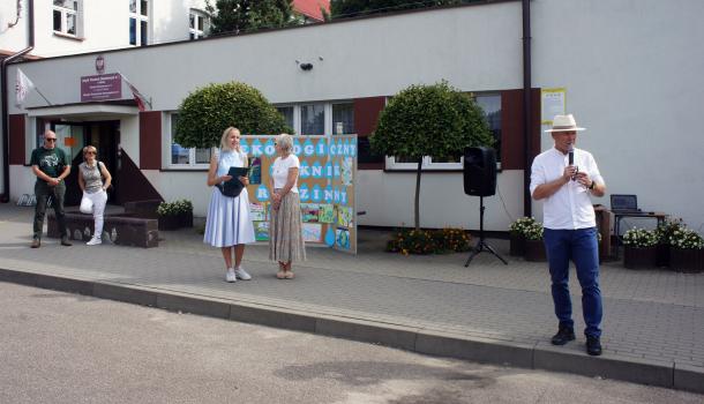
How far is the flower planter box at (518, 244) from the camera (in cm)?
1071.9
